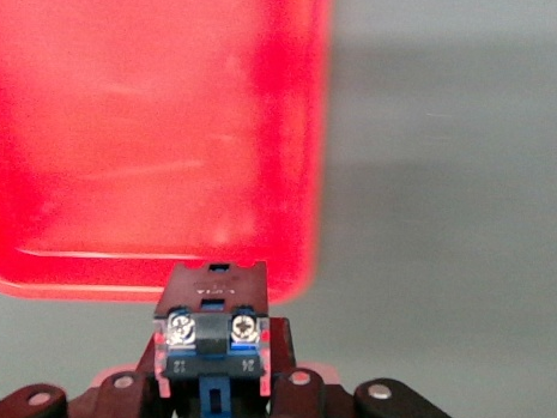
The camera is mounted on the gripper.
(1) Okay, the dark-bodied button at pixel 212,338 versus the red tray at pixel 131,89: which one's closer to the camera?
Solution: The dark-bodied button, I think.
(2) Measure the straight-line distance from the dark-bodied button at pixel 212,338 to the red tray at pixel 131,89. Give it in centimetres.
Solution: It's about 23.7 centimetres.
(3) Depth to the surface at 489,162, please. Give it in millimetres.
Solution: 336 millimetres.
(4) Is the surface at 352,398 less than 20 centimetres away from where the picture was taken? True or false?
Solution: true
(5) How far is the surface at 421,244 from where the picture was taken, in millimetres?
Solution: The camera is 372 millimetres from the surface at 421,244.
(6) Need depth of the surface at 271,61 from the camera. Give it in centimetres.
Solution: Looks like 29.7 centimetres.
